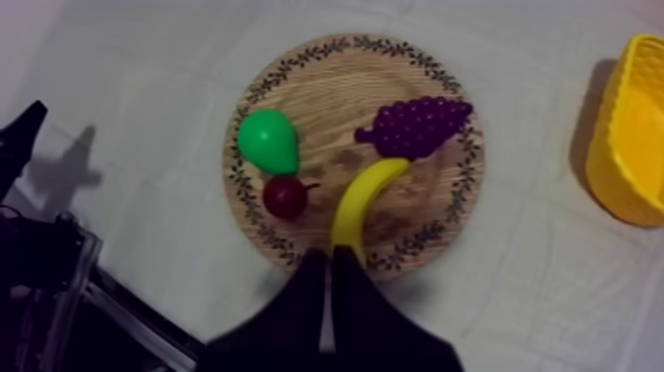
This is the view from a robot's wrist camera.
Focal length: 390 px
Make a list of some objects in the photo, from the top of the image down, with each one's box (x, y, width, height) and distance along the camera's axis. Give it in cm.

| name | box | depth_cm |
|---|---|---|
| round wooden plate | [223, 34, 261, 247] | 46.0 |
| yellow basket | [586, 35, 78, 192] | 36.9 |
| purple grape bunch | [355, 96, 118, 65] | 38.9 |
| green pear | [238, 109, 61, 66] | 39.8 |

